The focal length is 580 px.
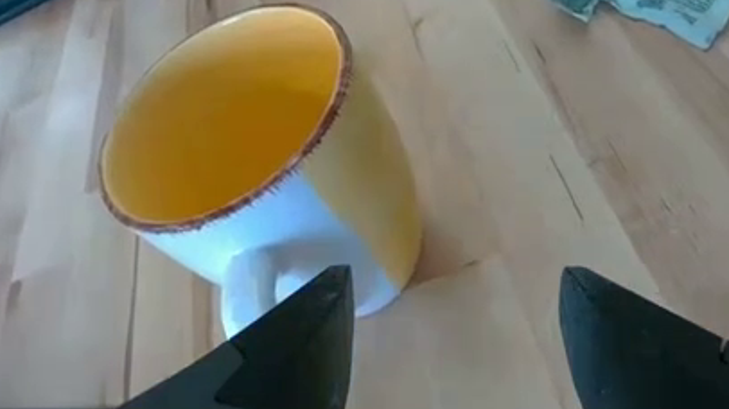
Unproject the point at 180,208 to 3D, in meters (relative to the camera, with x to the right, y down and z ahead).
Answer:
(-0.060, 0.001, 0.194)

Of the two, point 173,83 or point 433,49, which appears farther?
point 433,49

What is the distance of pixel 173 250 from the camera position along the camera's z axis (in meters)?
0.17

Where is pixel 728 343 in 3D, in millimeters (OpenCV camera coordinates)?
(47, 18, 71)

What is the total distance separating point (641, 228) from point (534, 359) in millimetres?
63

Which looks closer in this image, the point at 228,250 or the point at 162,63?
the point at 228,250

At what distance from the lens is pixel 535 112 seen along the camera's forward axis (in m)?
0.26

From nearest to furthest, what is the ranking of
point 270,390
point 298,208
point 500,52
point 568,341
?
point 270,390
point 568,341
point 298,208
point 500,52

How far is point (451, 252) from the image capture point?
0.24 m

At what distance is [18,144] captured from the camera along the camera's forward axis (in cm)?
42.5

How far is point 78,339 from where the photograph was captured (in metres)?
0.30

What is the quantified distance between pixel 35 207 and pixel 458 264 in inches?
11.11

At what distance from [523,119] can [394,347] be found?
115mm

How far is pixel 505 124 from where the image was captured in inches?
10.18

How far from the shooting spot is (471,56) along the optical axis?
11.42 inches

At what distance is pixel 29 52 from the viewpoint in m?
0.50

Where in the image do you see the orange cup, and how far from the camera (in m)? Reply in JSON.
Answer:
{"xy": [248, 147], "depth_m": 0.214}

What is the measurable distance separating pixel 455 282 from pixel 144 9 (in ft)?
1.18
